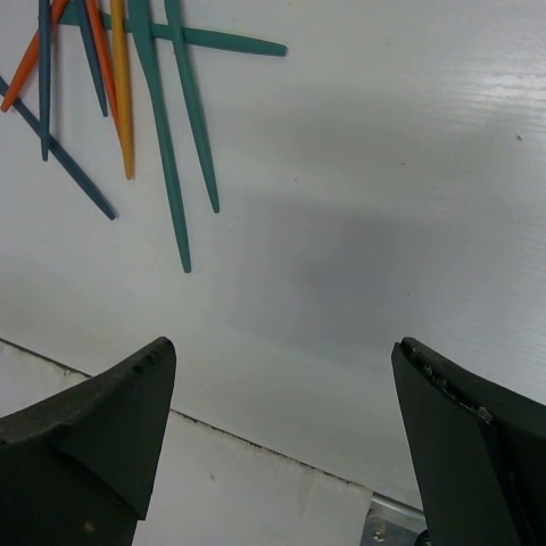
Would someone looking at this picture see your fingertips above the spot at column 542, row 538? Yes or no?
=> yes
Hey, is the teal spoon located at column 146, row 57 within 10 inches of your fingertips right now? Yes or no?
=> yes
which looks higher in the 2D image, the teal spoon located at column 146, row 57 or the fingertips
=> the teal spoon located at column 146, row 57
